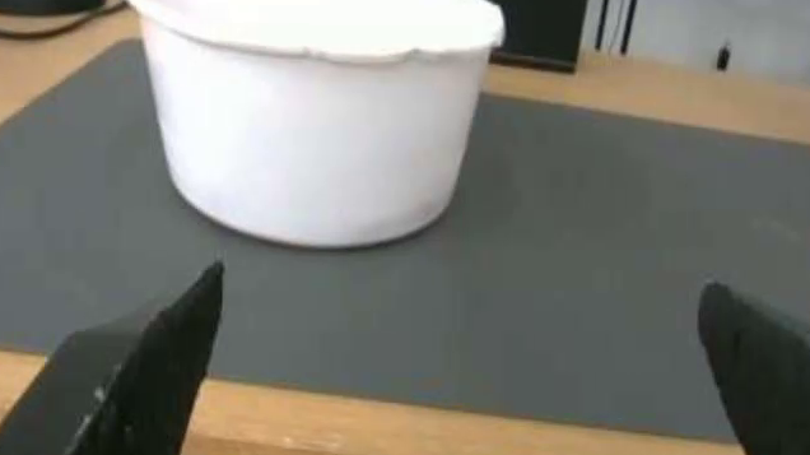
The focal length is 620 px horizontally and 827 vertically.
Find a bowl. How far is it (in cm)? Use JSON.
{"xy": [315, 98], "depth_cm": 31.4}
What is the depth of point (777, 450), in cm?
10.1
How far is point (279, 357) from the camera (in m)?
0.293
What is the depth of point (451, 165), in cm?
38.6
